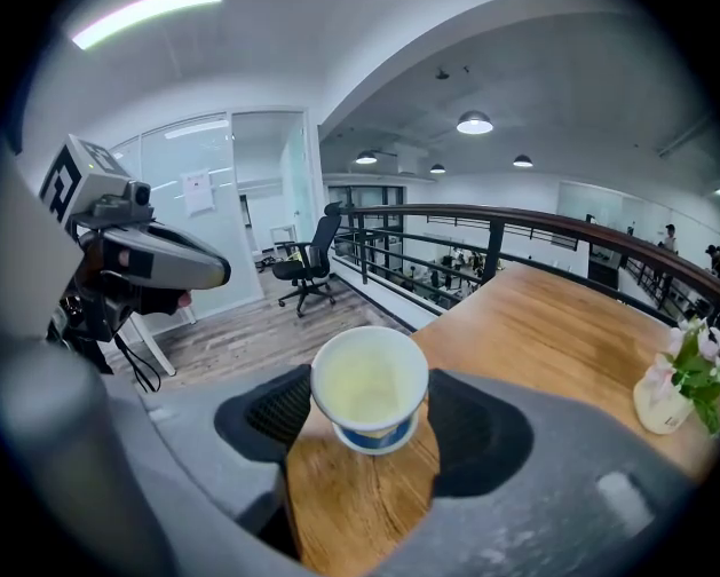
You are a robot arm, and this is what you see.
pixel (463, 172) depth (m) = 4.4
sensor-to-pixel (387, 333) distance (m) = 0.1
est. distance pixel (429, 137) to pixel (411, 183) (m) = 1.9
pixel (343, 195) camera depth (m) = 5.3
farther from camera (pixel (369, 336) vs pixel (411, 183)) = pixel (411, 183)
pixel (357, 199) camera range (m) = 5.5
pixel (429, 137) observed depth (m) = 3.8
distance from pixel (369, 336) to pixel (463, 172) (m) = 6.6
